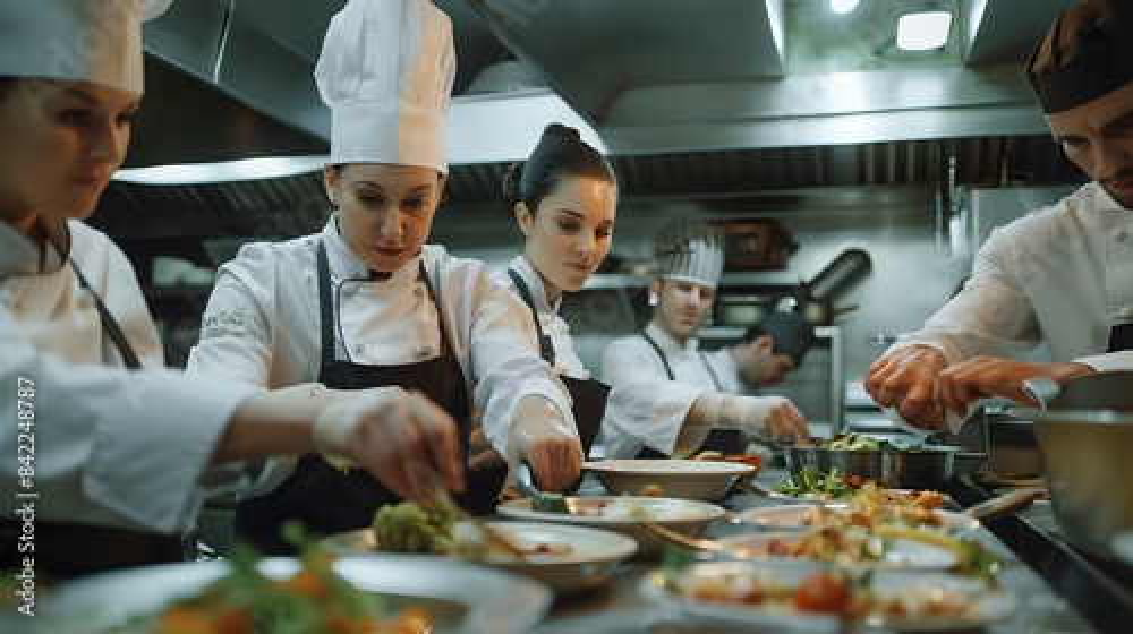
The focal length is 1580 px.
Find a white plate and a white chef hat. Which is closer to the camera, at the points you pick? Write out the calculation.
White plate: pixel (535, 567), depth ≈ 135.0 cm
White chef hat: pixel (689, 252), depth ≈ 435.6 cm
Compare the depths: 135.0 < 435.6
Answer: white plate
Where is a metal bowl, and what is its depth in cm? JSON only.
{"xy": [882, 465], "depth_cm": 229.2}
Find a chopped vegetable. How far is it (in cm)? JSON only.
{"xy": [415, 528], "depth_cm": 140.8}
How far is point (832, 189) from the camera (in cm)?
461.2
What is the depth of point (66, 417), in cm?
124.1
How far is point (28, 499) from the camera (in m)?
1.254
